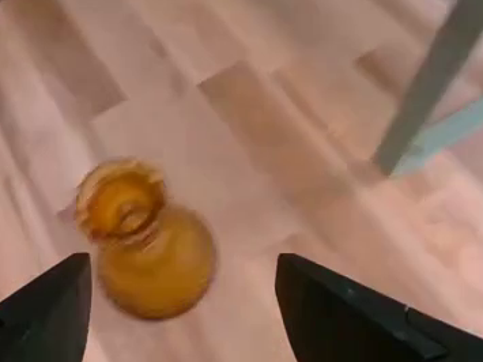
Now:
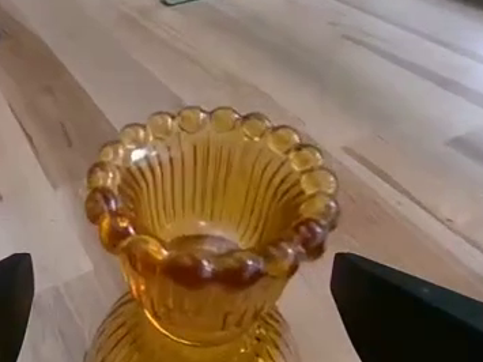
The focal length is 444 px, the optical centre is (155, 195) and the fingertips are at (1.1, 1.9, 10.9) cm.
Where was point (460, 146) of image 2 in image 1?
[363, 63]
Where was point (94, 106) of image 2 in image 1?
[92, 48]
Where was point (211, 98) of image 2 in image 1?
[176, 30]
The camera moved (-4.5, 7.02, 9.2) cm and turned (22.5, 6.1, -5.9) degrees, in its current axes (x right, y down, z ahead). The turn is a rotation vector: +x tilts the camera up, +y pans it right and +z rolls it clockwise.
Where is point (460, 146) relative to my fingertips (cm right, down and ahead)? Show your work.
Same point in image 1: (363, 63)
Lens distortion: small
Corrected for the turn = (363, 63) rotated by (-22.5, -6.1, 5.9) degrees = (306, 261)
Disparity in x = 306 - 460 = -154 px
Pixels from centre = 306 - 155 = 151 px
Depth = (focal length * move right - pixels from centre * move ahead) / disparity = (444 * (-4.5) - 151 * 9.2) / (-154) = (-1998 - 1389.2) / (-154) = -3387.2 / (-154) = 22.0 cm
Right of the camera ~ 15.3 cm
Down from the camera ~ -2.5 cm
Offset = (right, down, depth) - fingertips = (15.3, -2.5, 22.0) - (1.1, 1.9, 10.9) = (14.2, -4.4, 11.1) cm
Would the fingertips close on that exact spot? no
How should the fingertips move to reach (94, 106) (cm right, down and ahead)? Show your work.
Same point in image 1: (92, 48)
Lens distortion: small
Corrected for the turn = (92, 48) rotated by (-22.5, -6.1, 5.9) degrees = (53, 218)
Disparity in y = 218 - 106 = 112 px
Pixels from centre = 218 - 195 = 23 px
Depth = (focal length * move down - pixels from centre * move ahead) / disparity = (444 * 7.02 - 23 * 9.2) / 112 = (3116.88 - 211.6) / 112 = 2905.28 / 112 = 25.9 cm
Right of the camera = (x - centre x) * depth / focal length = (94 - 155) * 25.9 / 444 = -3.6 cm
Down from the camera = (y - centre y) * depth / focal length = (106 - 195) * 25.9 / 444 = -5.2 cm
Offset = (right, down, depth) - fingertips = (-3.6, -5.2, 25.9) - (1.1, 1.9, 10.9) = (-4.7, -7.1, 15.0) cm
Would the fingertips close on that exact spot? no
